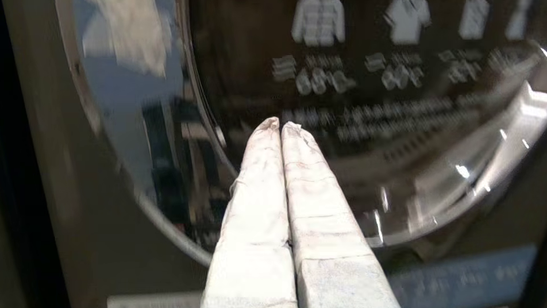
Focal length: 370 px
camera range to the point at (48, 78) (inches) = 11.8
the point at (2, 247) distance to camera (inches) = 14.0
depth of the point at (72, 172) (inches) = 13.2
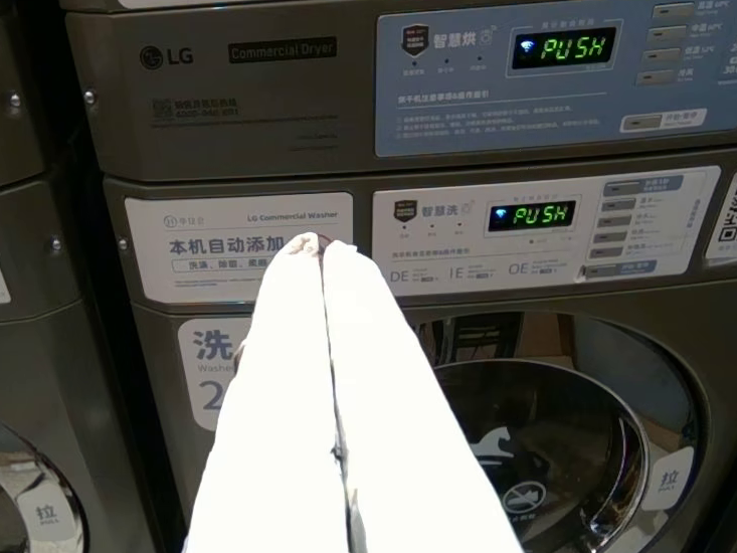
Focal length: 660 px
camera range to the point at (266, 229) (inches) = 21.5
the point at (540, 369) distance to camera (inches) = 27.4
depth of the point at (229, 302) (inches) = 23.0
